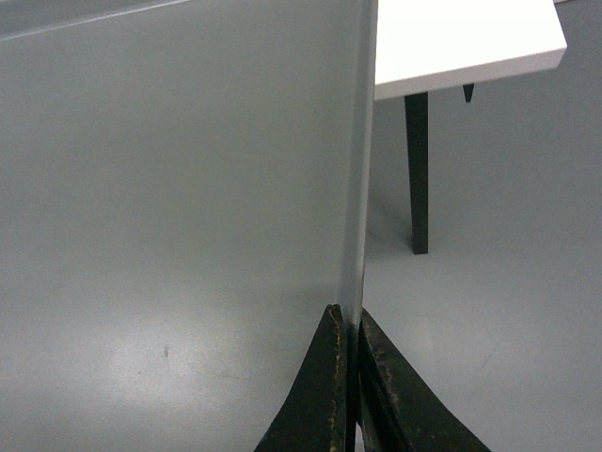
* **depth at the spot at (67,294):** 5.4in.
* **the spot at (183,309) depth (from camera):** 4.8in.
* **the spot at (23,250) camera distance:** 5.9in.
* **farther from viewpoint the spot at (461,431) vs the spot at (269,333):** The spot at (269,333).
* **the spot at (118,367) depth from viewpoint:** 4.8in.
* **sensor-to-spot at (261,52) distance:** 6.3in.
